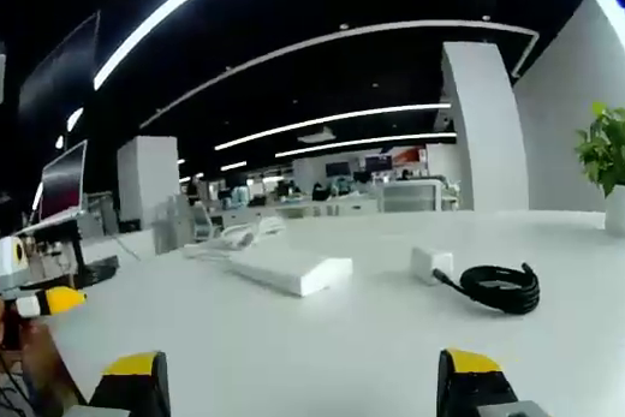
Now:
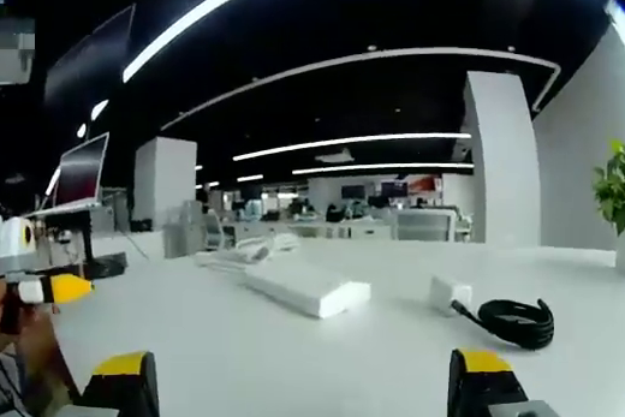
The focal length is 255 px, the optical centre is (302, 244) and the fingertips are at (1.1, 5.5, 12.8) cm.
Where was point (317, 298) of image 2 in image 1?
[298, 277]
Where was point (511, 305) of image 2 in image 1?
[494, 271]
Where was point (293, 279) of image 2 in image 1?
[277, 261]
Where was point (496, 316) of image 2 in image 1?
[479, 283]
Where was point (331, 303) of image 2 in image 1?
[312, 280]
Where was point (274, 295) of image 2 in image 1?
[260, 279]
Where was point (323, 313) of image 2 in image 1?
[305, 290]
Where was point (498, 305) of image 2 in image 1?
[480, 271]
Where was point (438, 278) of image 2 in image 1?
[418, 248]
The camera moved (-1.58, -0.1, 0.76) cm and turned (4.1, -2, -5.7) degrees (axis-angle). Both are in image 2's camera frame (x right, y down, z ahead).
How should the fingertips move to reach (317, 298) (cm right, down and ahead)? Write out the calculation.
In image 1: (298, 277)
Lens distortion: too large to triangulate
Depth ≈ 27.7 cm
Right of the camera ≈ 1.7 cm
Down from the camera ≈ 6.0 cm
From the fingertips = (right, down, depth) - fingertips = (1.7, 6.0, 27.7) - (1.1, 5.5, 12.8) = (0.6, 0.5, 14.9) cm
Would the fingertips close on that exact spot? no
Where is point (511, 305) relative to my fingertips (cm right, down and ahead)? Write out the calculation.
In image 1: (494, 271)
Lens distortion: too large to triangulate
Depth ≈ 21.2 cm
Right of the camera ≈ 24.0 cm
Down from the camera ≈ 7.0 cm
From the fingertips = (right, down, depth) - fingertips = (24.0, 7.0, 21.2) - (1.1, 5.5, 12.8) = (22.9, 1.5, 8.4) cm
Would the fingertips close on that exact spot? no
